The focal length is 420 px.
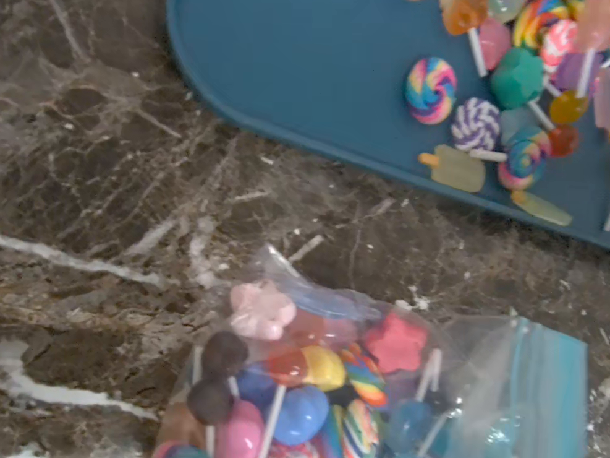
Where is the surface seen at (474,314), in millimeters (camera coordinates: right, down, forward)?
(77, 39, 212)

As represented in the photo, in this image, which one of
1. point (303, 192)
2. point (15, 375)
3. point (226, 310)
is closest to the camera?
point (15, 375)

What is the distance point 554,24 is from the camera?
0.727 feet

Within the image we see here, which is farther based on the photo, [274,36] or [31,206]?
[274,36]

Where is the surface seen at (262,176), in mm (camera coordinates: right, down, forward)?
(-18, -18, 165)

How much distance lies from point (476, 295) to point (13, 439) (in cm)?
20.1

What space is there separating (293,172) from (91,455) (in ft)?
0.404

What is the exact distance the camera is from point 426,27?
203 millimetres

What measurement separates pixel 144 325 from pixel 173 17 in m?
0.098

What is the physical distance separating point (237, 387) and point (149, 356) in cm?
3.3

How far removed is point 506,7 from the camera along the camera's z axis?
0.212 metres

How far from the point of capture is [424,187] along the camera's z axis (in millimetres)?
186

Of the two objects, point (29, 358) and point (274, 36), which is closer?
point (29, 358)

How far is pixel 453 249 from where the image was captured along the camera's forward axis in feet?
0.686

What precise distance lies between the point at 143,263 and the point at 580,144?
0.745 ft

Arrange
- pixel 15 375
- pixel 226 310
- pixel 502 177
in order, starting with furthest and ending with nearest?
pixel 502 177, pixel 226 310, pixel 15 375

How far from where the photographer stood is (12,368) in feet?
0.377

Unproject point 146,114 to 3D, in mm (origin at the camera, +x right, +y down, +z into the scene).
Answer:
(-57, -38, 145)

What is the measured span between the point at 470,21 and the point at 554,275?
0.410 ft

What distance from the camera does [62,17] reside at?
0.442 ft

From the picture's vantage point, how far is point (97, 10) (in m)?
0.141

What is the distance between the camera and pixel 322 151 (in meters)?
0.163

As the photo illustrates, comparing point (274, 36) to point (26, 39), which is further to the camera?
point (274, 36)
